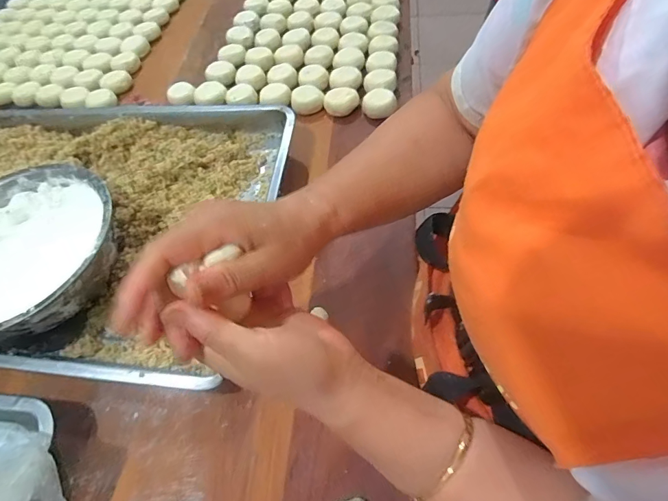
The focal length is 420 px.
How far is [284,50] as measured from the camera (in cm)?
72.7

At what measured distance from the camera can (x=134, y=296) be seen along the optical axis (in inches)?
9.03

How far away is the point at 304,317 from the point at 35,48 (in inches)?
34.84

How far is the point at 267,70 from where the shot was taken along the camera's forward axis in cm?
71.2

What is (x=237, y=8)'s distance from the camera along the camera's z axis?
2.851 feet

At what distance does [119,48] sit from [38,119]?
236 millimetres

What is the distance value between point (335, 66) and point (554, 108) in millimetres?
584

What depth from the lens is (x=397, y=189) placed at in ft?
1.14

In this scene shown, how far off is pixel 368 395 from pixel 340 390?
0.02 m

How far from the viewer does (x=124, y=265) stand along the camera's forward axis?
508mm

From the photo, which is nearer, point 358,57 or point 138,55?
point 358,57

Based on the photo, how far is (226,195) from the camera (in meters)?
0.56

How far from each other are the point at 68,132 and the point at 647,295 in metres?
0.76

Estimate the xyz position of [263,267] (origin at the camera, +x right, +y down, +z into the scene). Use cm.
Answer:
(-4.4, 1.1, 26.4)

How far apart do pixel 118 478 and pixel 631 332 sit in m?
0.43

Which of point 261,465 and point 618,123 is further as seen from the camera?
point 261,465

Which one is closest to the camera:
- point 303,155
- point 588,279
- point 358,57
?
point 588,279

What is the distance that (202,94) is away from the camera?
0.68 meters

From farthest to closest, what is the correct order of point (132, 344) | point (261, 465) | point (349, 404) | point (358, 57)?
point (358, 57)
point (132, 344)
point (261, 465)
point (349, 404)

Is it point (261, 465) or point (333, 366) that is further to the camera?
point (261, 465)

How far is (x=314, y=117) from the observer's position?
25.96 inches

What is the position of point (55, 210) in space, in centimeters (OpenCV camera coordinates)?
(-35.4, -5.1, 53.1)

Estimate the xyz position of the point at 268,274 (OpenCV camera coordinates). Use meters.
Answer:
(-0.042, 0.016, 0.268)
